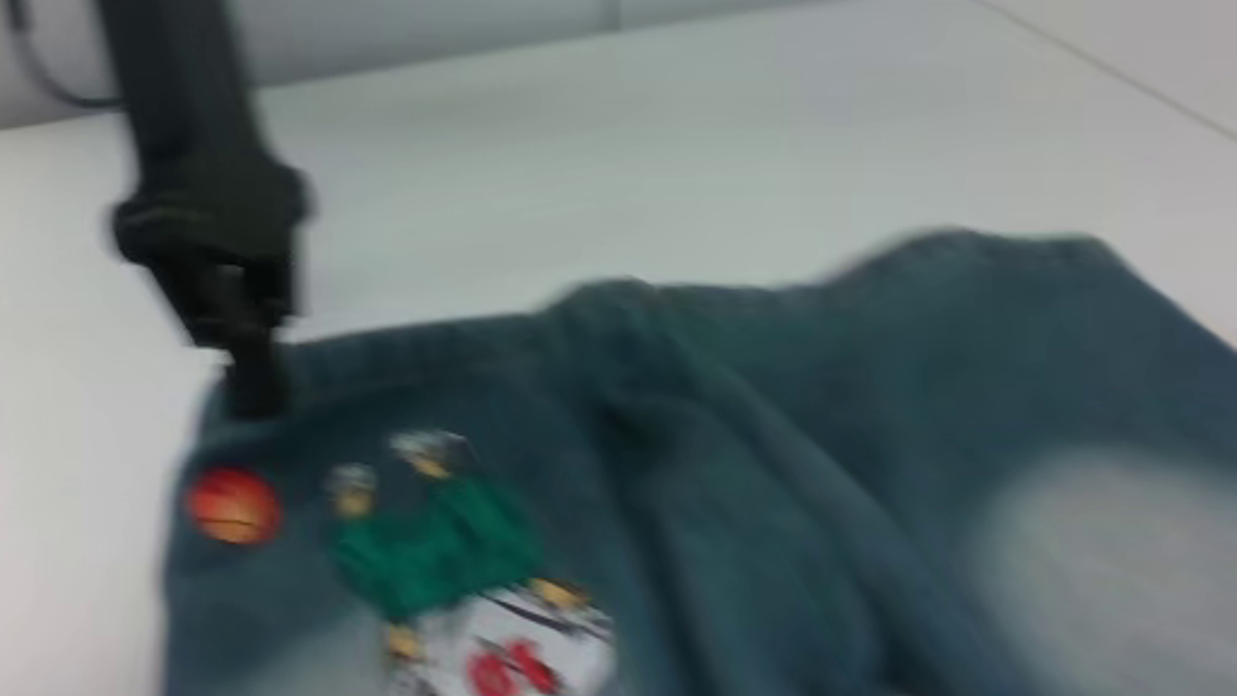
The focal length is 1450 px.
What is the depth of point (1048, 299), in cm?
48.7
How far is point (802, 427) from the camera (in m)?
0.443
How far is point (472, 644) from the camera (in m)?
0.377
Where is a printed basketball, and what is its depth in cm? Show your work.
Pixel: (232, 509)
Endpoints: (186, 505), (280, 505)
Apparent span = 280 − 186 = 94 px
Actual span ≈ 2.7 cm
Distance = focal length × actual span / apparent span = 1450 × 2.7 / 94 = 41.6 cm
